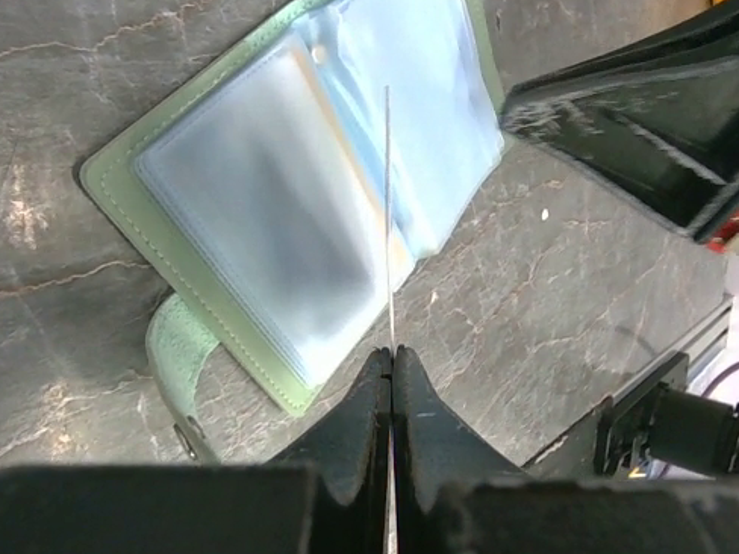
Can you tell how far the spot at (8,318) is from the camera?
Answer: Around 13.6 cm.
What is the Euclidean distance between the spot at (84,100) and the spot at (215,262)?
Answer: The distance is about 5.3 cm.
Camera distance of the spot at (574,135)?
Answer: That's 20.6 cm.
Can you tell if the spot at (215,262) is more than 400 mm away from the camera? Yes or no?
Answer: No.
